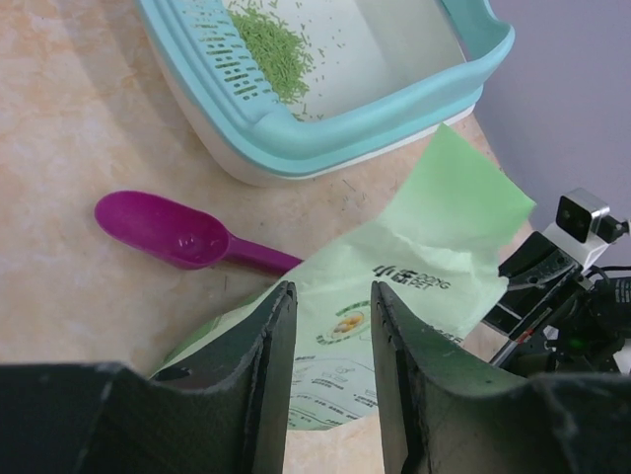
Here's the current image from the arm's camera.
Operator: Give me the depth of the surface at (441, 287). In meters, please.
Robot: 0.255
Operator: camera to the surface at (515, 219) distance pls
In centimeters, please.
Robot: 22.3
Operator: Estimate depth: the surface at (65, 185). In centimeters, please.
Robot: 40.6
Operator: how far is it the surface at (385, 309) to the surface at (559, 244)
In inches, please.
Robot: 14.9
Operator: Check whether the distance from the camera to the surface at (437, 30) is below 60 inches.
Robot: Yep
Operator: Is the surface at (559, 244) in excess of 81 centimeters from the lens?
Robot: Nope
